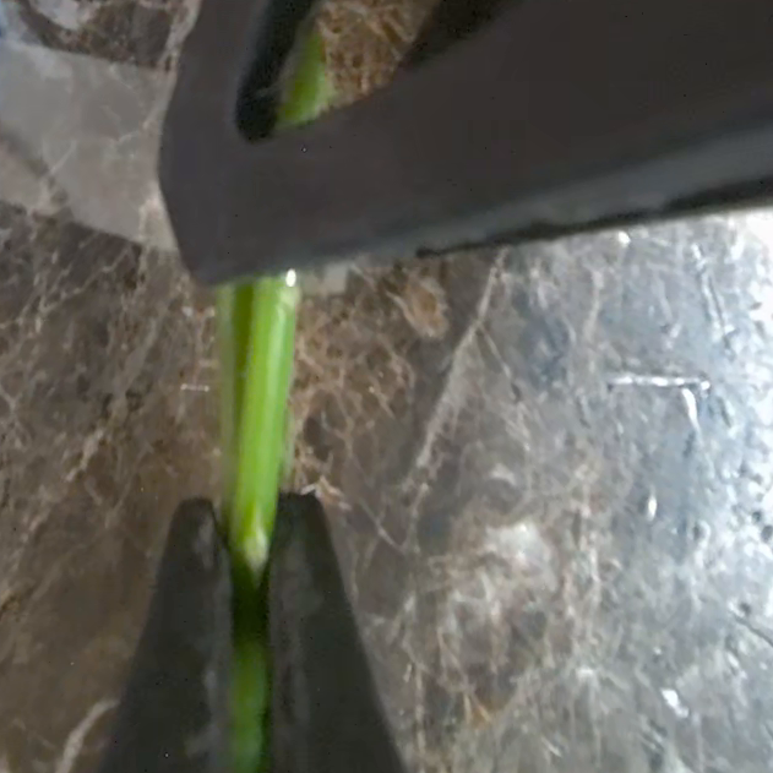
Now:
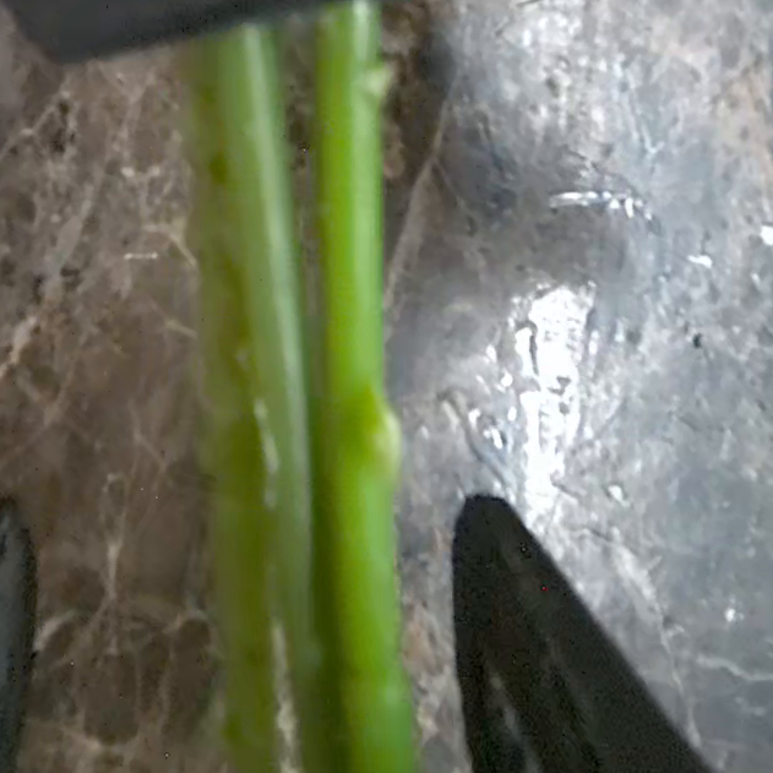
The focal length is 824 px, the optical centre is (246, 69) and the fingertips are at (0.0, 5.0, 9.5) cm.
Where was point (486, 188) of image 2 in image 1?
[534, 357]
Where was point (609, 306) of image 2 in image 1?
[668, 495]
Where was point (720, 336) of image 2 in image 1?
out of view
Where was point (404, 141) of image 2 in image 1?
[448, 303]
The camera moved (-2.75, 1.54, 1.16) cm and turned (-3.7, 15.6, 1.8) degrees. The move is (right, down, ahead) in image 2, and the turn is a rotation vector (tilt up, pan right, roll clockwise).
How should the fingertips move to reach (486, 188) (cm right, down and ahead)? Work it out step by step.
In image 1: (534, 357)
Lens distortion: small
Without the rotation = (534, 357) rotated by (3.7, -15.6, -1.8) degrees = (303, 279)
Parallax in x = 303 - 486 = -183 px
Pixels from centre = 303 - 246 = 57 px
Depth = (focal length * move right - pixels from centre * move ahead) / parallax = (824 * (-2.75) - 57 * 1.16) / (-183) = (-2266 - 66.12) / (-183) = -2332.12 / (-183) = 12.7 cm
Right of the camera ~ 3.7 cm
Down from the camera ~ 1.7 cm
Offset = (right, down, depth) - fingertips = (3.7, 1.7, 12.7) - (0.0, 5.0, 9.5) = (3.7, -3.3, 3.2) cm
Between the fingers? no
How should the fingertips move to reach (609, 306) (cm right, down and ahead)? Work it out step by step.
In image 1: (668, 495)
Lens distortion: small
Without the rotation = (668, 495) rotated by (3.7, -15.6, -1.8) degrees = (417, 386)
Parallax in x = 417 - 609 = -192 px
Pixels from centre = 417 - 246 = 171 px
Depth = (focal length * move right - pixels from centre * move ahead) / parallax = (824 * (-2.75) - 171 * 1.16) / (-192) = (-2266 - 198.36) / (-192) = -2464.36 / (-192) = 12.8 cm
Right of the camera ~ 5.7 cm
Down from the camera ~ 3.5 cm
Offset = (right, down, depth) - fingertips = (5.7, 3.5, 12.8) - (0.0, 5.0, 9.5) = (5.7, -1.5, 3.3) cm
Between the fingers? no
